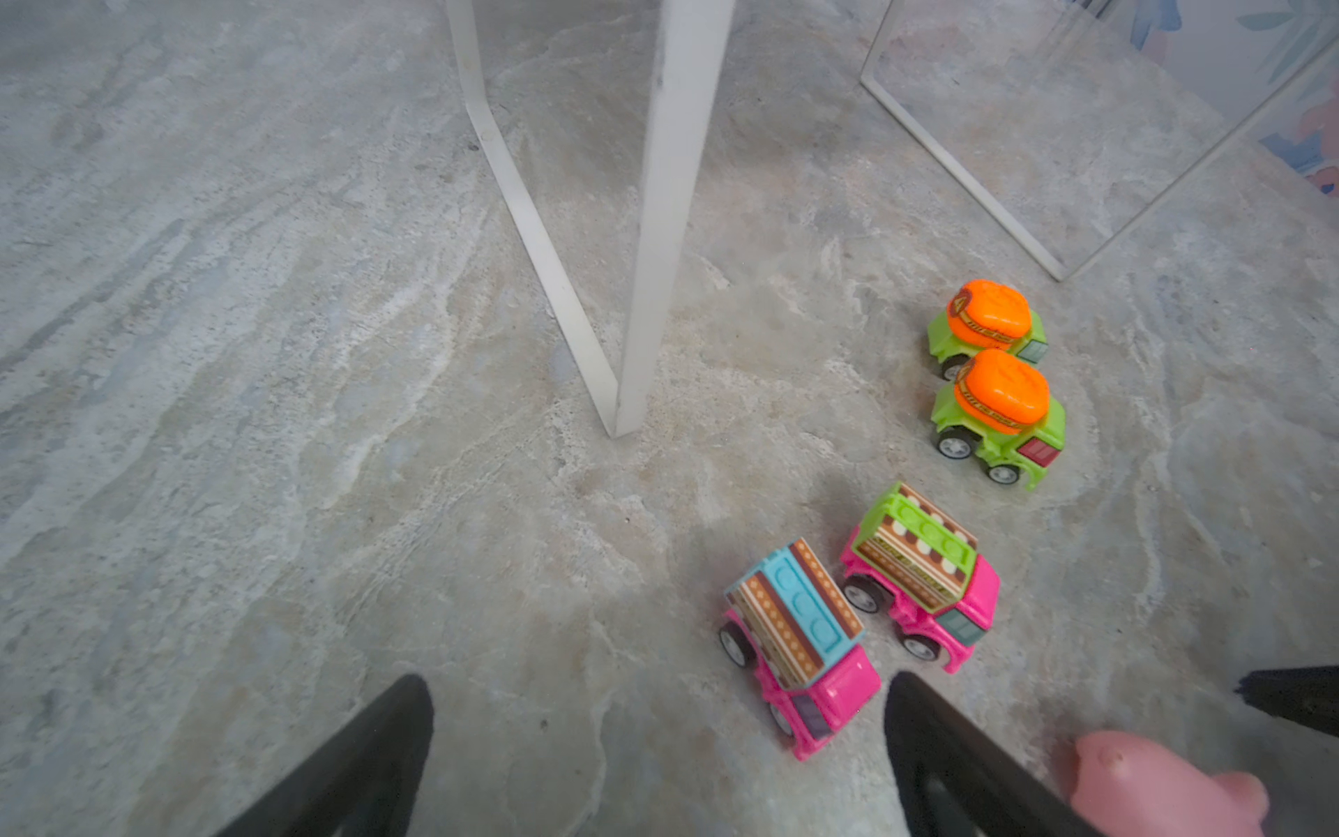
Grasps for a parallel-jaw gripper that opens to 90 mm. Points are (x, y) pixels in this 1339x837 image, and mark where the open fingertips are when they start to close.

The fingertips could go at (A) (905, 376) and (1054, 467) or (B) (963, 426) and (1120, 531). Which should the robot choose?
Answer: A

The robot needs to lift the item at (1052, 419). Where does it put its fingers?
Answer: [[900, 401], [1061, 474]]

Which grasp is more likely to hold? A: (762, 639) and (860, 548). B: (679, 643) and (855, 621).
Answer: B

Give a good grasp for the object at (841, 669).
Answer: [[647, 588], [905, 727]]

